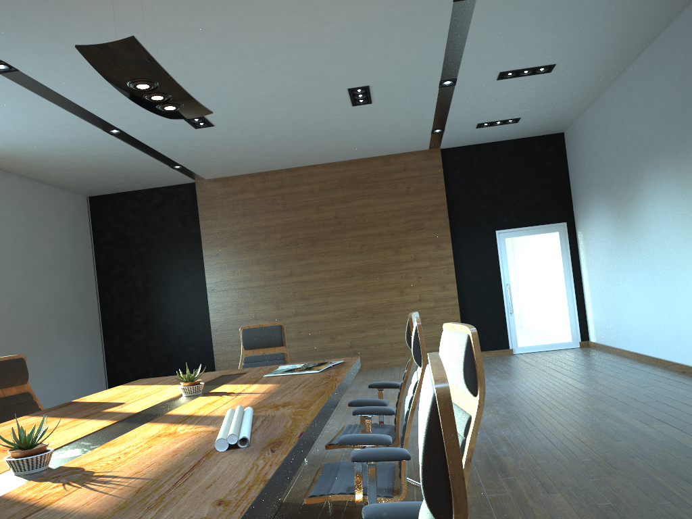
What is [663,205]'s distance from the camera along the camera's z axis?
6851 mm

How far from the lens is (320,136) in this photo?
8.92 meters

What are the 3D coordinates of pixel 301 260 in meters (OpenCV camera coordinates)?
(-0.80, -0.47, 10.65)

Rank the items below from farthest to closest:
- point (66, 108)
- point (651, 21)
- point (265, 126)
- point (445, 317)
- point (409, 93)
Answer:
point (445, 317) → point (265, 126) → point (409, 93) → point (66, 108) → point (651, 21)

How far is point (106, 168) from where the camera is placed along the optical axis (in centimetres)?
934

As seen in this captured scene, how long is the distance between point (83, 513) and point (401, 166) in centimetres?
958

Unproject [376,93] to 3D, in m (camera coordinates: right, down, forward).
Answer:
(0.38, -2.36, 7.31)

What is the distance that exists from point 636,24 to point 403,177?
4843 millimetres

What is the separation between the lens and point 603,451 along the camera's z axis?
4.16 meters

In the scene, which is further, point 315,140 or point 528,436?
point 315,140

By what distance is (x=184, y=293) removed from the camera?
10.9 meters

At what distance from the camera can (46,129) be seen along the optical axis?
23.8ft

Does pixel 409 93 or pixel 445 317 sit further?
pixel 445 317

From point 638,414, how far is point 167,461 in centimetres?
446

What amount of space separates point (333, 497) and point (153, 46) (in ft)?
14.9

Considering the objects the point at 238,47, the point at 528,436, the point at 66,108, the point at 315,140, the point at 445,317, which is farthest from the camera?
the point at 445,317

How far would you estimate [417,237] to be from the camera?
10453mm

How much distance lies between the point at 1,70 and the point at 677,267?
7.20 meters

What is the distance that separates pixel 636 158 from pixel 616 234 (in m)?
1.31

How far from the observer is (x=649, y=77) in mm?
6832

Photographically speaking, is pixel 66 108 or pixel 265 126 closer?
pixel 66 108

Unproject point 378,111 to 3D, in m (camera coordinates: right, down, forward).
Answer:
(0.44, -2.35, 8.03)

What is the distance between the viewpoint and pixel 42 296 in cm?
944
